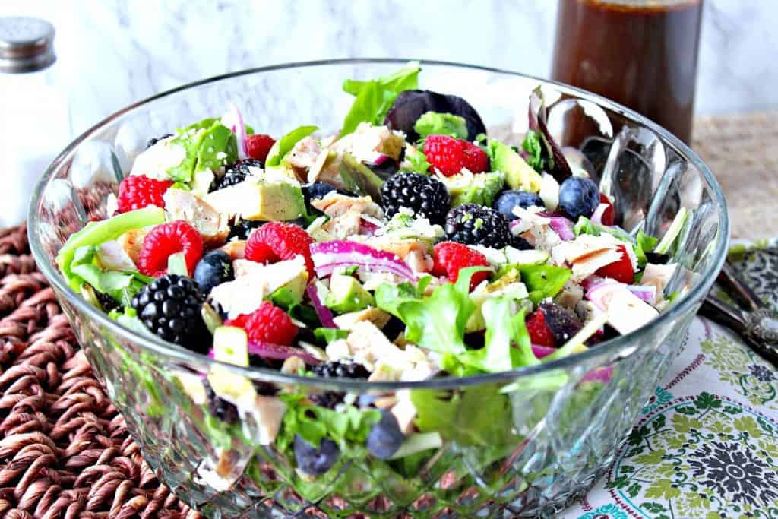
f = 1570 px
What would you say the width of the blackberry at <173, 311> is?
20 millimeters wide.

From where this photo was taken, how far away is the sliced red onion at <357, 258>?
518 millimeters or so.

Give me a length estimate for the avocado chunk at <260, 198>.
About 35 millimeters, I think.

